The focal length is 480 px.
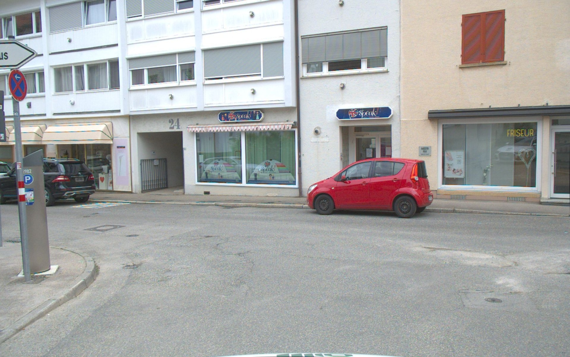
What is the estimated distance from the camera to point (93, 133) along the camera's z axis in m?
21.6

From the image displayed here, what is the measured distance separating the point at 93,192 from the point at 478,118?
49.1ft

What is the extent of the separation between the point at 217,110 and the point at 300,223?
27.7 ft

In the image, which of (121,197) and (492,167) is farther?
(121,197)

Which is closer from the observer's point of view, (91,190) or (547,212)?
(547,212)

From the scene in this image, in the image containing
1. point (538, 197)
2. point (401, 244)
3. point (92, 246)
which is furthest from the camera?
point (538, 197)

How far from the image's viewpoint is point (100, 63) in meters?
22.0

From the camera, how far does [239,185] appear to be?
19.4m

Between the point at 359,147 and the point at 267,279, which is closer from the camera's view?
the point at 267,279

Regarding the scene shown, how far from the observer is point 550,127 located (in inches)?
575

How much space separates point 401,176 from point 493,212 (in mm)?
2995

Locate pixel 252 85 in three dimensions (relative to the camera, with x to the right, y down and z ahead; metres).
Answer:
(-1.43, -3.30, 18.49)

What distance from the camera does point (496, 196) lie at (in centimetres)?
1532

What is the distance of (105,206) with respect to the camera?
60.9ft

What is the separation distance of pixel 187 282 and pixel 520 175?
1304 cm

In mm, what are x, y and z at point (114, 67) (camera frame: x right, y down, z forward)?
(-7970, -4659, 21783)

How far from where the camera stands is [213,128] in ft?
63.9

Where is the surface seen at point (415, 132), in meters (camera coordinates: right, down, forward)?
(4.27, -1.40, 16.28)

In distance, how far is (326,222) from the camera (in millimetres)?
12485

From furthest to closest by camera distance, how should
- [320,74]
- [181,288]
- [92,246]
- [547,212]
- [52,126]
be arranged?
[52,126] > [320,74] > [547,212] > [92,246] > [181,288]

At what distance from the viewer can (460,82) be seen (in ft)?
51.1

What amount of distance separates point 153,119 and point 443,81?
12.3 metres

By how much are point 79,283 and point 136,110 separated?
15.3m
